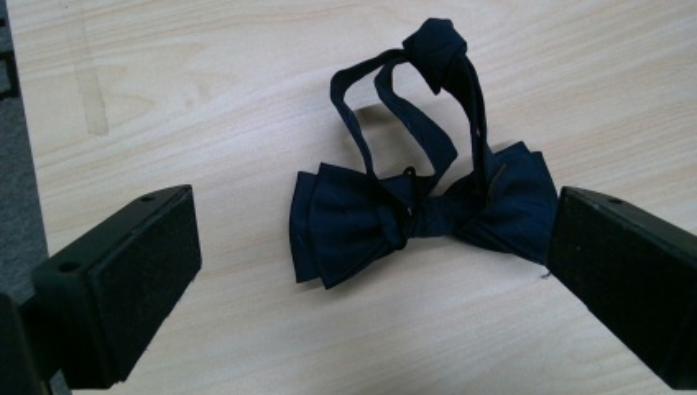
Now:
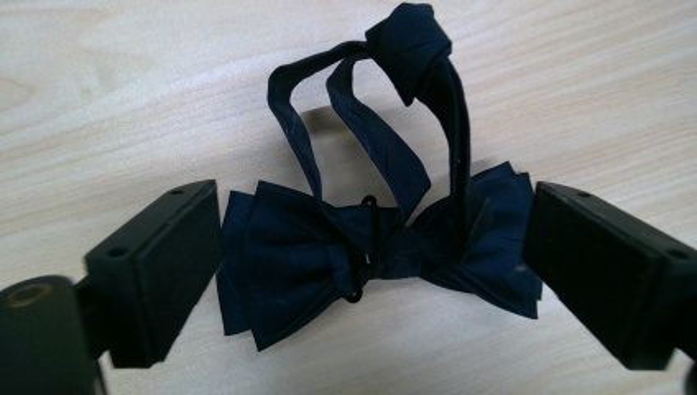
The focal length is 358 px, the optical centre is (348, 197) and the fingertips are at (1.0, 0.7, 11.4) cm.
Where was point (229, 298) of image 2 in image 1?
[300, 253]
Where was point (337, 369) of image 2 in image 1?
[389, 315]
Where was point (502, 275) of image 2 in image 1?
[522, 232]
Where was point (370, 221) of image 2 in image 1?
[410, 186]
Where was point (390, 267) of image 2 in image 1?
[428, 223]
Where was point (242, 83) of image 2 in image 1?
[304, 90]
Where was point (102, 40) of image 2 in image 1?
[201, 65]
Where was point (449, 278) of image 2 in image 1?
[477, 232]
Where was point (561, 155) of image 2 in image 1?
[569, 137]
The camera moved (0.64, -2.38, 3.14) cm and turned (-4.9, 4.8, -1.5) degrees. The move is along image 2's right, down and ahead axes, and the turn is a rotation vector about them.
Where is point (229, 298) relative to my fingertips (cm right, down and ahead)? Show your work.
In image 1: (300, 253)
Lens distortion: small
With the camera's turn undone = (300, 253) rotated by (4.9, -4.8, 1.5) degrees = (269, 221)
Parallax in y = 221 - 298 = -77 px
Pixels from centre = 221 - 197 = 24 px
Depth = (focal length × move down - pixels from centre × move ahead) / parallax = (358 × (-2.38) - 24 × 3.14) / (-77) = (-852.04 - 75.36) / (-77) = -927.4 / (-77) = 12.0 cm
Right of the camera = (x - centre x) × depth / focal length = (229 - 348) × 12.0 / 358 = -4.0 cm
Down from the camera = (y - centre y) × depth / focal length = (298 - 197) × 12.0 / 358 = 3.4 cm
Offset = (right, down, depth) - fingertips = (-4.0, 3.4, 12.0) - (1.0, 0.7, 11.4) = (-5.0, 2.7, 0.6) cm
Between the fingers? no
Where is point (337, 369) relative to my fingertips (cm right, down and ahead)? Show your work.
In image 1: (389, 315)
Lens distortion: small
With the camera's turn undone = (389, 315) rotated by (4.9, -4.8, 1.5) degrees = (356, 282)
Parallax in y = 282 - 369 = -87 px
Pixels from centre = 282 - 197 = 85 px
Depth = (focal length × move down - pixels from centre × move ahead) / parallax = (358 × (-2.38) - 85 × 3.14) / (-87) = (-852.04 - 266.9) / (-87) = -1118.94 / (-87) = 12.9 cm
Right of the camera = (x - centre x) × depth / focal length = (337 - 348) × 12.9 / 358 = -0.4 cm
Down from the camera = (y - centre y) × depth / focal length = (369 - 197) × 12.9 / 358 = 6.2 cm
Offset = (right, down, depth) - fingertips = (-0.4, 6.2, 12.9) - (1.0, 0.7, 11.4) = (-1.4, 5.5, 1.5) cm
Between the fingers? no
